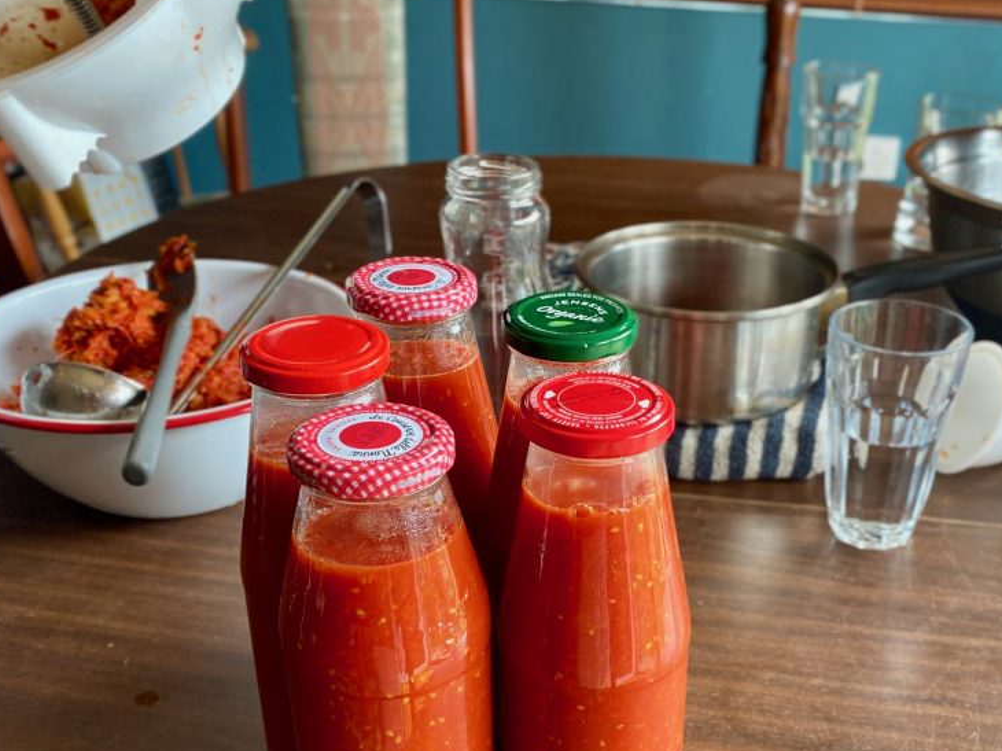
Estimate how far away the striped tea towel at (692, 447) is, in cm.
92.2
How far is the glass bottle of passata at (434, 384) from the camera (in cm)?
57.1
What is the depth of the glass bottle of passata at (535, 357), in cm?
52.3
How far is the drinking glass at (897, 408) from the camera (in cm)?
84.4
